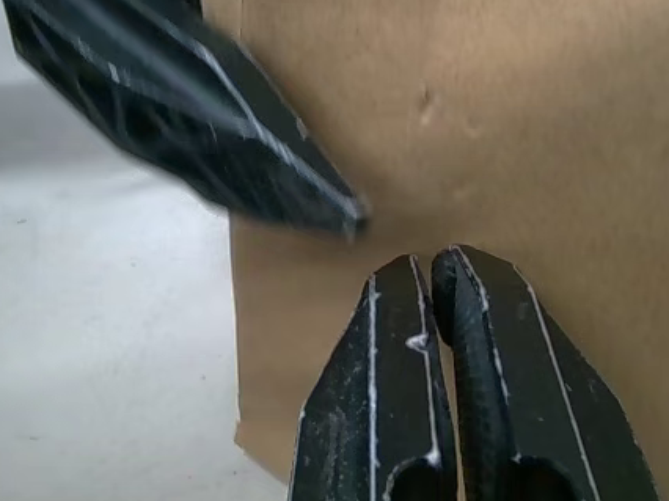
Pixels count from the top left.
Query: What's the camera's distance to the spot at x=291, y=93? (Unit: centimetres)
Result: 10.3 centimetres, roughly.
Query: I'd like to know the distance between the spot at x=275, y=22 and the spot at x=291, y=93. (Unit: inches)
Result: That's roughly 0.5 inches.
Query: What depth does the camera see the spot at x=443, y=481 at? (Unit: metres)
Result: It's roughly 0.060 metres from the lens.
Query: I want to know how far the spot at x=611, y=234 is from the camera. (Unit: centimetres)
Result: Depth: 8.2 centimetres.
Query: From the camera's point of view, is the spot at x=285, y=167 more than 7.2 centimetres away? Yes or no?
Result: yes
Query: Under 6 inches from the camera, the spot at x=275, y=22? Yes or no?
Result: yes
